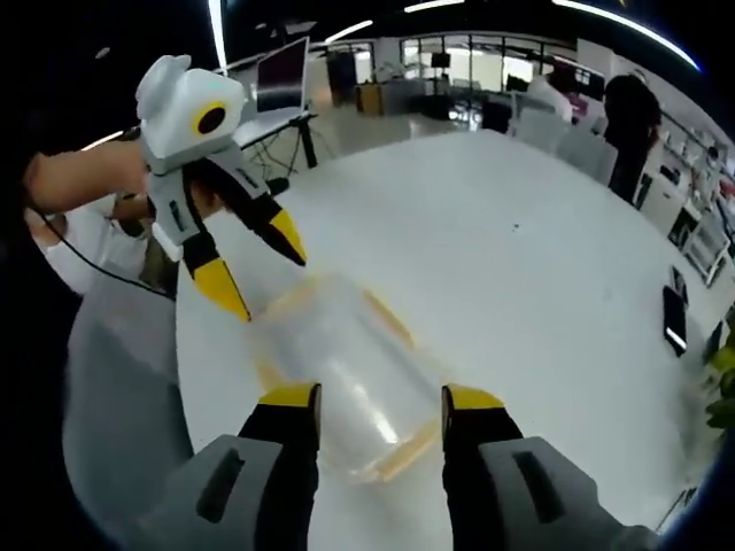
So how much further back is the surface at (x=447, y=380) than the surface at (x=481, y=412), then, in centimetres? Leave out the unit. 15.1
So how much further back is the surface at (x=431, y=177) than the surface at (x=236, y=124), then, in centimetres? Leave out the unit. 37.0
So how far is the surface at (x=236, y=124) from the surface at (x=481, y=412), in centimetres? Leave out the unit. 23.1
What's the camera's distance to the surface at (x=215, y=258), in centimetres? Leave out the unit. 13.5
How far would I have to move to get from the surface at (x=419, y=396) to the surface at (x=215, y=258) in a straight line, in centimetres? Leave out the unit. 21.3
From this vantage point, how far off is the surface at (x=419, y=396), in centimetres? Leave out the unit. 21.7
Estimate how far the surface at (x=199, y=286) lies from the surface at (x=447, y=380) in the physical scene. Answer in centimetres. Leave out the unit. 23.1
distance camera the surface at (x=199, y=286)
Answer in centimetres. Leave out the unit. 12.7
